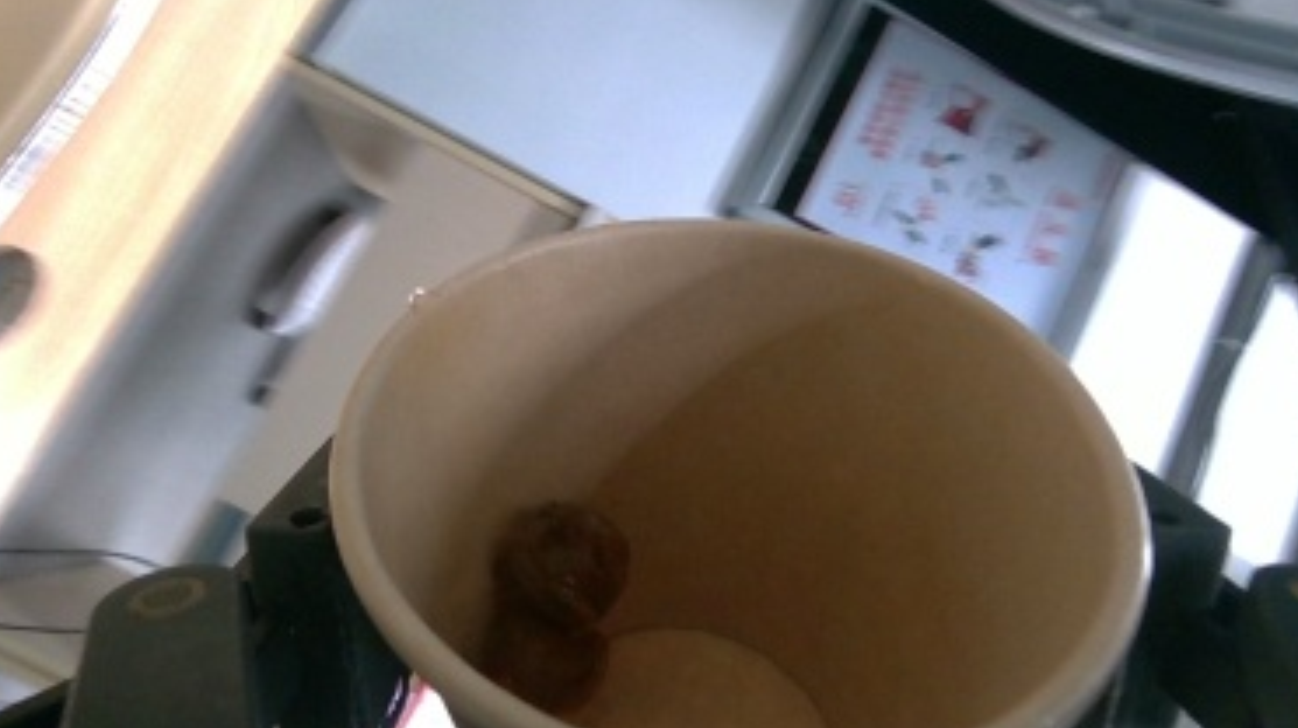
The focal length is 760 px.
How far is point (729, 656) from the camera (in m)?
0.153
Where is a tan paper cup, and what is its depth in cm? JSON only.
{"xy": [729, 379], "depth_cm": 12.2}
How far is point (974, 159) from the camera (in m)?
1.506
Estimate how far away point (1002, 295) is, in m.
1.496
